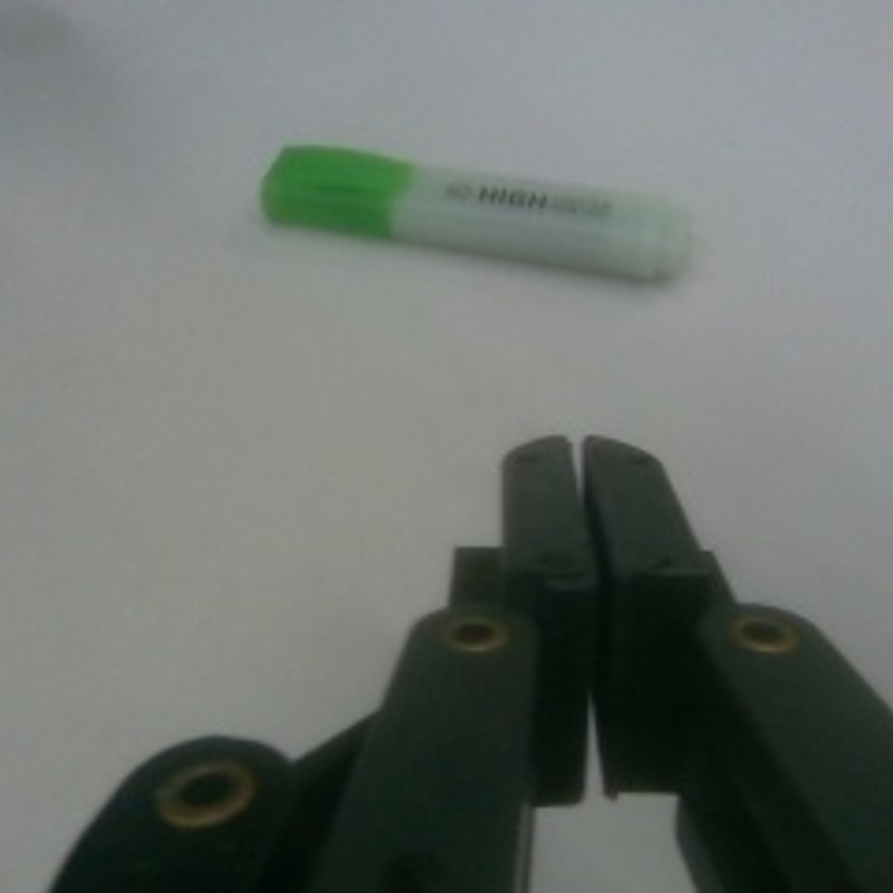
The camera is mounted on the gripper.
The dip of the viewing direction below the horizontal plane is 55 deg.
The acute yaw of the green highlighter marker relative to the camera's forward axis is 71 deg.
